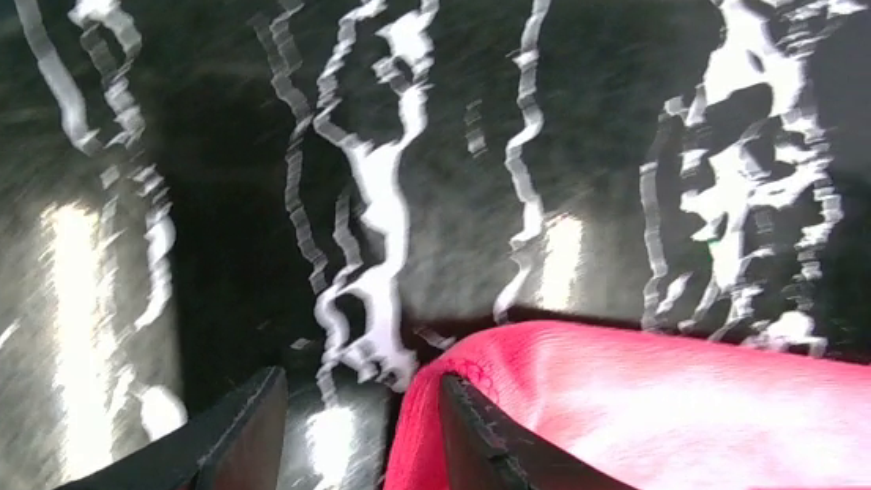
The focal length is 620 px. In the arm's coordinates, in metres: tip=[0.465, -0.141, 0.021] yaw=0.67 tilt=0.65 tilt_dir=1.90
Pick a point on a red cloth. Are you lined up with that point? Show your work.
Red cloth: at (704, 424)
Spot straight below the gripper: (353, 375)
Gap right in the image ≈ 0.103 m
Gap up in the image ≈ -0.021 m
Image right, in the arm's axes = (cos(yaw), sin(yaw)) = (cos(0.67), sin(0.67)) = (0.784, 0.621)
Image up, in the arm's axes = (-sin(yaw), cos(yaw)) = (-0.621, 0.784)
Move = gap right × image right + gap up × image up = 0.103 × (0.784, 0.621) + (-0.021) × (-0.621, 0.784) = (0.094, 0.047) m
Target = tip + move = (0.465, -0.141) + (0.094, 0.047) = (0.559, -0.094) m
Length of the move = √(0.094² + 0.047²) = 0.105 m
Lined up (within 0.02 m)? 0.105 ≥ 0.02, so no
